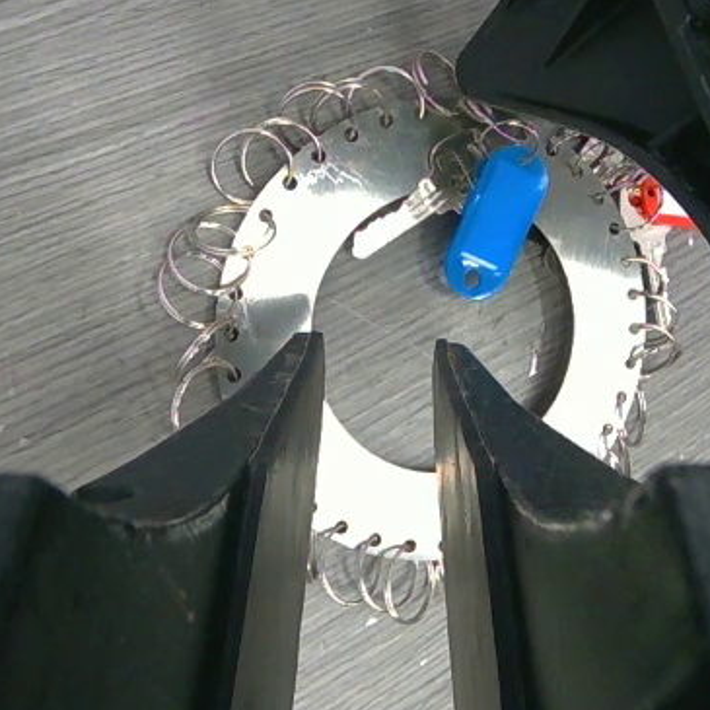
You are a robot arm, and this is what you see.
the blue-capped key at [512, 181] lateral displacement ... Right 3.9 centimeters
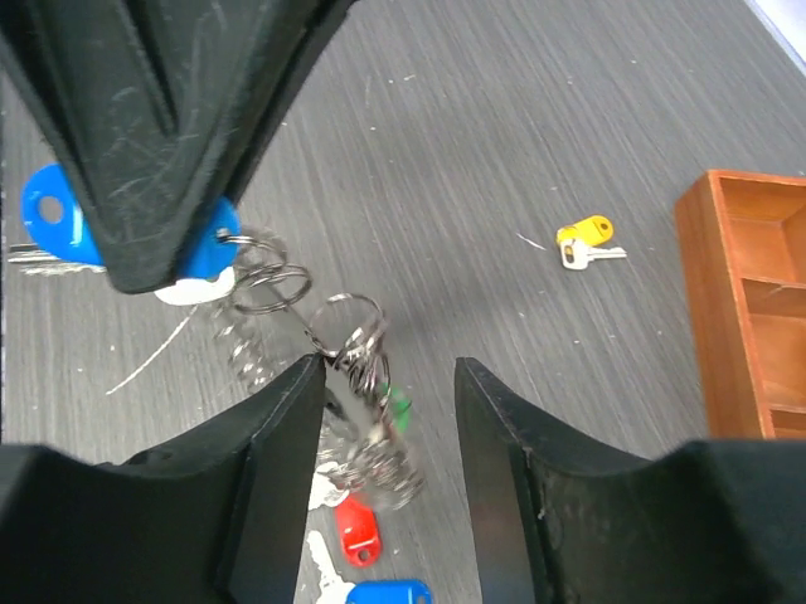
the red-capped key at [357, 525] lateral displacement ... Left 2.1 centimeters
